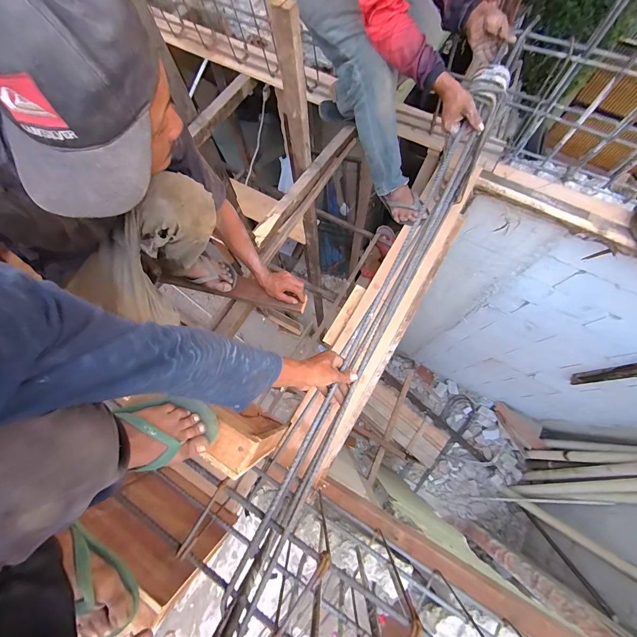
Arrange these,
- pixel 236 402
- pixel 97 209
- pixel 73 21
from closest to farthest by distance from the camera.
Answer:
1. pixel 73 21
2. pixel 97 209
3. pixel 236 402

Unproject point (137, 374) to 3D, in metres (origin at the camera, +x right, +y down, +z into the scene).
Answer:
(-0.148, 0.046, 0.250)

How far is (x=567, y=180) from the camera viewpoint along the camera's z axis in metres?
1.10

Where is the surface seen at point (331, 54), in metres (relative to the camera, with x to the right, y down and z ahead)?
(0.038, -0.758, 0.879)

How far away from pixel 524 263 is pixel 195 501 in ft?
5.69

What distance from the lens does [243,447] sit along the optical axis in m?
0.54

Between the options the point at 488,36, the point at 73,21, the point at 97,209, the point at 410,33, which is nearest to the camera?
the point at 73,21

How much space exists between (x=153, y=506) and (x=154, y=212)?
65.6 cm

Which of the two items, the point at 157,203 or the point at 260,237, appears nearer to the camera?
the point at 157,203

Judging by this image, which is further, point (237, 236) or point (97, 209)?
point (237, 236)

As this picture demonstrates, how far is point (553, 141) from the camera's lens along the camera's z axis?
102.4 centimetres

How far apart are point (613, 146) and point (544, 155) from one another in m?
0.18

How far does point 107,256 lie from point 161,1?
155.6 cm

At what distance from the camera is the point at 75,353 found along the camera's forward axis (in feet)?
0.68

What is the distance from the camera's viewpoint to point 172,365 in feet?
0.98

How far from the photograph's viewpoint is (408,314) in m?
1.00

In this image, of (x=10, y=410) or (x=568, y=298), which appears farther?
(x=568, y=298)

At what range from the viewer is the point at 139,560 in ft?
1.71

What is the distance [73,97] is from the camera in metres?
0.30

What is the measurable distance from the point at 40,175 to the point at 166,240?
28.2 cm

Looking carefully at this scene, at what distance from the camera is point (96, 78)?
0.30 metres

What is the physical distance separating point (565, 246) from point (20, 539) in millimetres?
1757

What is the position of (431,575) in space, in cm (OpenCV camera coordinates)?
(28.7, 65.1, 77.4)
